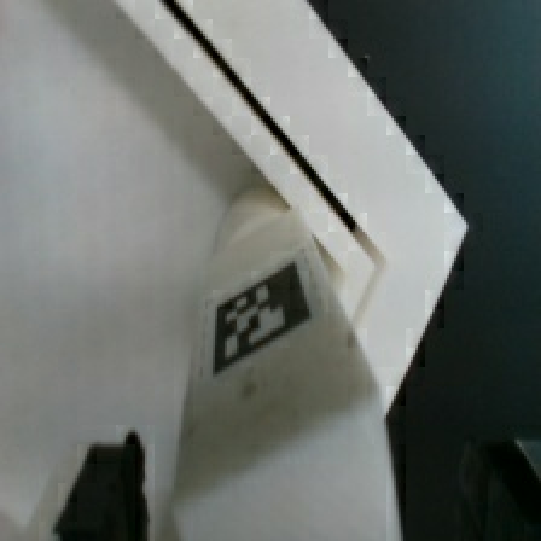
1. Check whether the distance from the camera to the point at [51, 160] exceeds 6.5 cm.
Yes.
